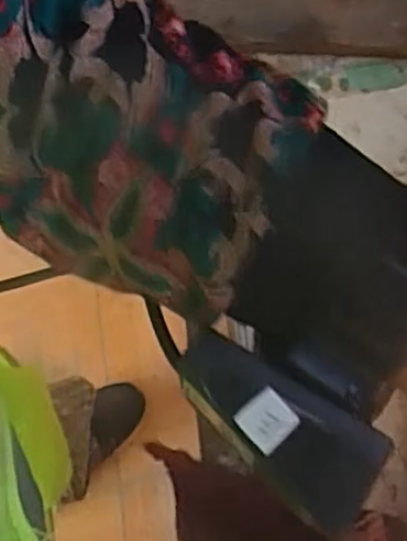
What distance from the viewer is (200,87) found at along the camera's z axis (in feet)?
0.68

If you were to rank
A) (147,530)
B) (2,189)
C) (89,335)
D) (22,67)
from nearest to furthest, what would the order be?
(22,67) < (2,189) < (147,530) < (89,335)

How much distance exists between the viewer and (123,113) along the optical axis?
0.660ft

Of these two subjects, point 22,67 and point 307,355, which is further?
point 307,355

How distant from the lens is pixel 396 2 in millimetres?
482

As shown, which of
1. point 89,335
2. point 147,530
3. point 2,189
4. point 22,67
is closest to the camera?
point 22,67

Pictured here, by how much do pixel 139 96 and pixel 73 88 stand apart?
0.065 ft

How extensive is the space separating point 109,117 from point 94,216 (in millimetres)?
33

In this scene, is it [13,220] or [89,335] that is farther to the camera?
[89,335]

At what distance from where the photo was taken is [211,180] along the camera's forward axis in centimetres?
20.5

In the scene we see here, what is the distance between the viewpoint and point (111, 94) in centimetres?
20.0

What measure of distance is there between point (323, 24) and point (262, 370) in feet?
1.10

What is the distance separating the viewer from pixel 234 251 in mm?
211

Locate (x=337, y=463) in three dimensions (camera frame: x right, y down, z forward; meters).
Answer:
(0.039, 0.055, 0.218)

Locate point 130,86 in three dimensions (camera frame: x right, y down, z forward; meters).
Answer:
(-0.021, -0.053, 0.200)

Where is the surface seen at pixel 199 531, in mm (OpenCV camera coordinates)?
(-1, 134, 397)

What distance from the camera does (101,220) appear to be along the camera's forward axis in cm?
22.0

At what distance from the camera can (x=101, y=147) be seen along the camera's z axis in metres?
0.20

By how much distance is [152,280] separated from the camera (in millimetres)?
232

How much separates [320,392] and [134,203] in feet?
0.27

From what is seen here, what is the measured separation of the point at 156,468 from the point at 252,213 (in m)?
1.06

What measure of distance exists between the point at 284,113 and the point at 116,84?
5.3 centimetres
